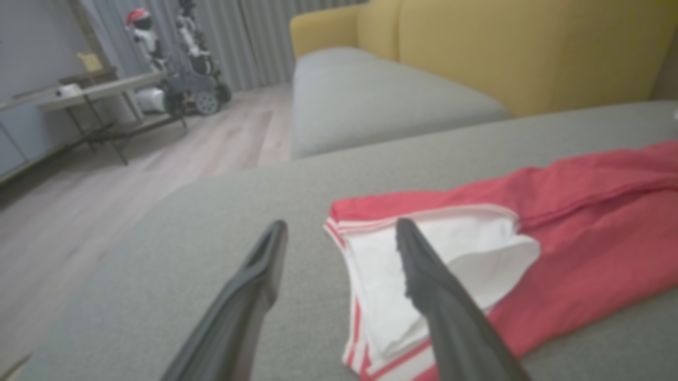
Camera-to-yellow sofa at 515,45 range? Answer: 682 millimeters
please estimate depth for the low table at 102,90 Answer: 1611 millimeters
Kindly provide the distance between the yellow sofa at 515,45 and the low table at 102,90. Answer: 2067 millimeters
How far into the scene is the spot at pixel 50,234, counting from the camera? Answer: 1153 millimeters
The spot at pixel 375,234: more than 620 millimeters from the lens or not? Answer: No
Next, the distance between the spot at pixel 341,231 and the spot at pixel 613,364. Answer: 214 millimeters
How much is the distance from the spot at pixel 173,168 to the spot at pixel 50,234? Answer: 614 millimeters
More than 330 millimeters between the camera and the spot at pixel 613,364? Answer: No
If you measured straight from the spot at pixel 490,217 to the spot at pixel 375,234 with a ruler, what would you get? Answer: 97 millimeters
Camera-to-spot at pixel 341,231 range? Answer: 262 millimeters
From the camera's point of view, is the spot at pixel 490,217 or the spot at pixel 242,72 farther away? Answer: The spot at pixel 242,72
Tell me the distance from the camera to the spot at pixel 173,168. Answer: 1565 millimeters
